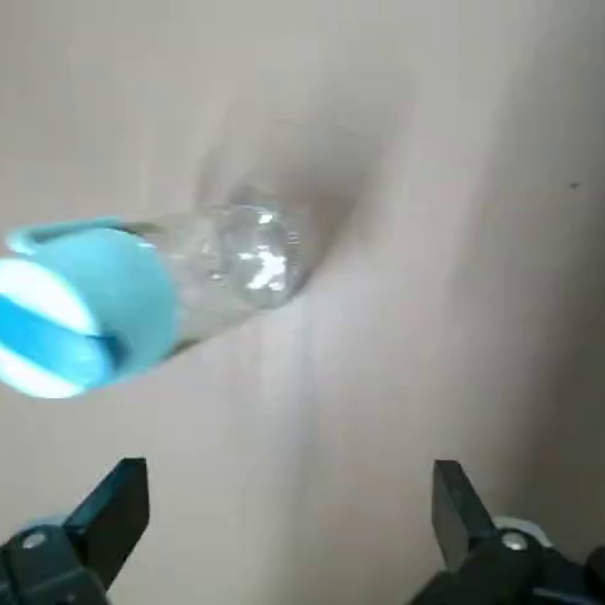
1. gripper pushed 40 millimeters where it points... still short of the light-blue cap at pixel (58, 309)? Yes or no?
no
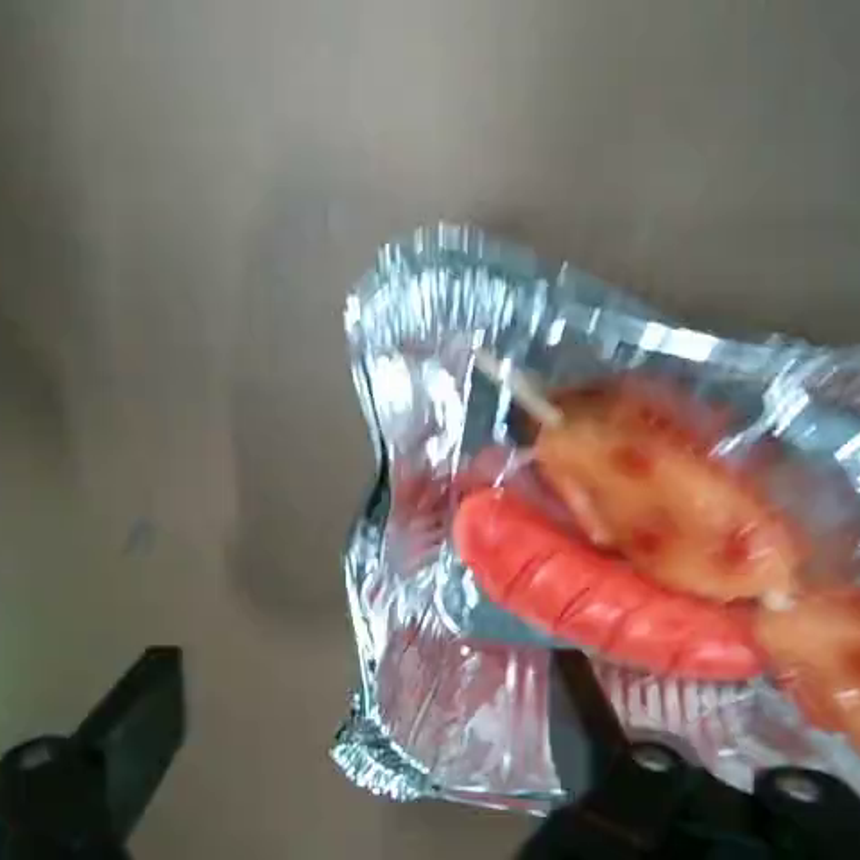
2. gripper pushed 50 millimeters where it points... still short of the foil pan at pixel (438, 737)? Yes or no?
no
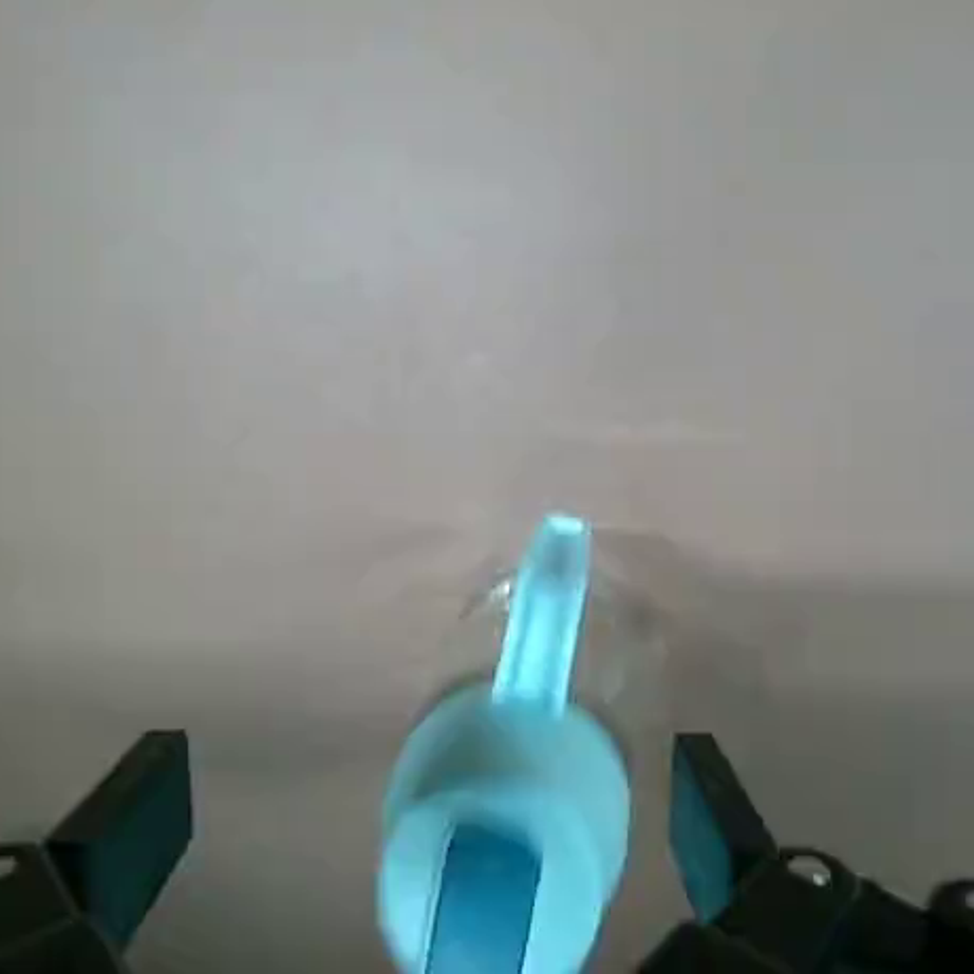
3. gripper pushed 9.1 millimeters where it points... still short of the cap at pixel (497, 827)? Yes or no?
yes
